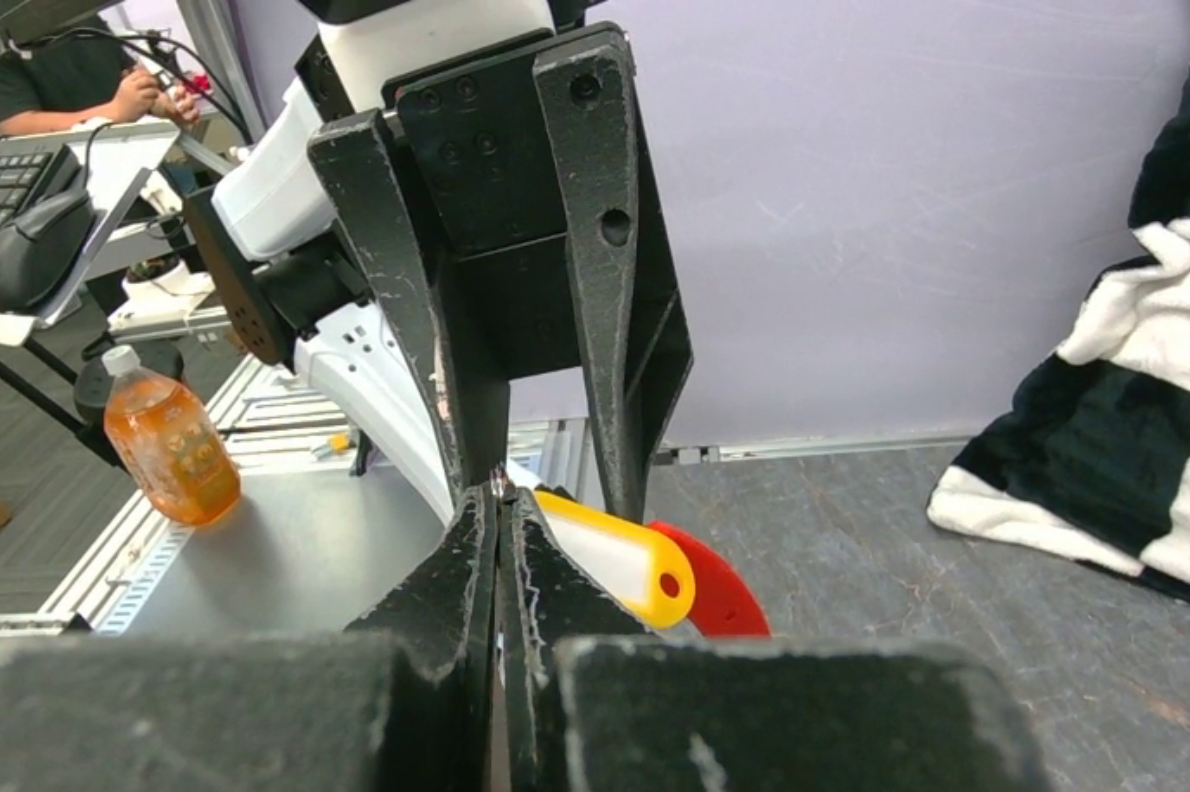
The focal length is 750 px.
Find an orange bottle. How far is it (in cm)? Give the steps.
Position in the image: (158, 424)
Edges: (113, 350), (212, 519)
Size in the image = sqrt((212 - 113)^2 + (519 - 350)^2) = 196 px
True size ≈ 20.0 cm
Distance = focal length * true size / size in the image = 750 * 20.0 / 196 = 76.5 cm
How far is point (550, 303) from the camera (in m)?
0.223
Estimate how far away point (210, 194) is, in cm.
47.8
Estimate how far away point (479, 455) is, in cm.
20.4
